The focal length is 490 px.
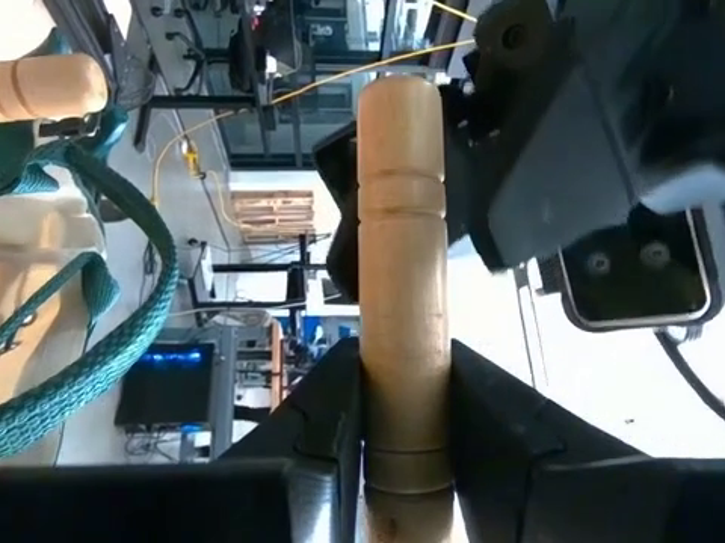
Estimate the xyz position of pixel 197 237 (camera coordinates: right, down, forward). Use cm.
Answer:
(-141.4, -29.1, 417.1)

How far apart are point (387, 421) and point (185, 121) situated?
4.110m

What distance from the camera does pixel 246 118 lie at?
482.5 cm

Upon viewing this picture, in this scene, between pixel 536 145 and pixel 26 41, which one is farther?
pixel 26 41

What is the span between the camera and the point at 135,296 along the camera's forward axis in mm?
2860

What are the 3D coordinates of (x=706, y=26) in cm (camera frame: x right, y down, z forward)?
(7.4, -5.3, 10.5)

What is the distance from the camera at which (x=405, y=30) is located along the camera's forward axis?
160.95 inches

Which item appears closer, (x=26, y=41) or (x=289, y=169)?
(x=26, y=41)

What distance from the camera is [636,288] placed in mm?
174

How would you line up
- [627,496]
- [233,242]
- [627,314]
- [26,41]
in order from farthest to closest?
[233,242], [26,41], [627,314], [627,496]

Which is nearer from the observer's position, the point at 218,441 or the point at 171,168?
the point at 218,441

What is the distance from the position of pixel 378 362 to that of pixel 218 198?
201.84 inches

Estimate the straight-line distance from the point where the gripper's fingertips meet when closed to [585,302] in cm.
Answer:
10.3

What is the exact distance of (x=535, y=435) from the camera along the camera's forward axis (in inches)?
2.52

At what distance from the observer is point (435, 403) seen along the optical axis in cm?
8.5

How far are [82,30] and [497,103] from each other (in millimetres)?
506

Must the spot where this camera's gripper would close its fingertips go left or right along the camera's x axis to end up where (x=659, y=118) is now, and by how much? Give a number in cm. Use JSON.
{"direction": "right", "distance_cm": 5.7}

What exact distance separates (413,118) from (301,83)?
3553mm

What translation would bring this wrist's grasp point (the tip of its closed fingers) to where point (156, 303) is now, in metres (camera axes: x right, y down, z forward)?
(-0.065, -0.010, 0.022)

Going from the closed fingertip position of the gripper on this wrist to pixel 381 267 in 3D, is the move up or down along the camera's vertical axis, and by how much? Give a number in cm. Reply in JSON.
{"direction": "up", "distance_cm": 1.9}

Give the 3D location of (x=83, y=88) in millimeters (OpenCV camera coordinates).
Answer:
(-83, -54, 143)

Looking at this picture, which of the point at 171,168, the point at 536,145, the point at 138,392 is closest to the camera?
the point at 536,145

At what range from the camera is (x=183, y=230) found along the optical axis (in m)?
3.793

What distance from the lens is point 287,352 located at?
342.1 cm

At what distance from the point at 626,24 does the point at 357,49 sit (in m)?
4.523

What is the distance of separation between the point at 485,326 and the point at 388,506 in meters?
4.217

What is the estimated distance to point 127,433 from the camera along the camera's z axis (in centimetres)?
269.6
